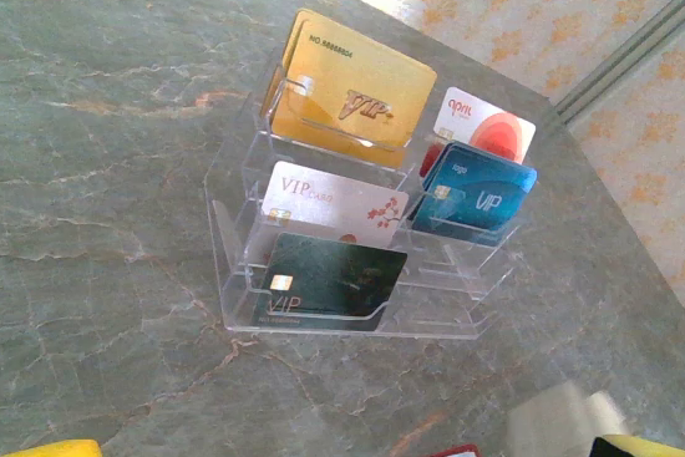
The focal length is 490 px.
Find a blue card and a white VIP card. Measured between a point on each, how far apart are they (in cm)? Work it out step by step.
Blue card: at (478, 199), depth ≈ 31.7 cm
White VIP card: at (330, 204), depth ≈ 25.6 cm
Difference across the image ≈ 9.6 cm
Depth difference = 31.7 - 25.6 = 6.1 cm
Total distance = √(difference across the image² + depth difference²) = √(9.6² + 6.1²) = 11.4 cm
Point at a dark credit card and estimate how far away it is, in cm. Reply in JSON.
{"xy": [330, 273], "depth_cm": 26.5}
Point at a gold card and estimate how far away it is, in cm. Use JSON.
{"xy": [349, 95], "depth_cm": 25.2}
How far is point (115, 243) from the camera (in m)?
0.242
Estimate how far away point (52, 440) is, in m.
0.185
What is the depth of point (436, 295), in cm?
36.0
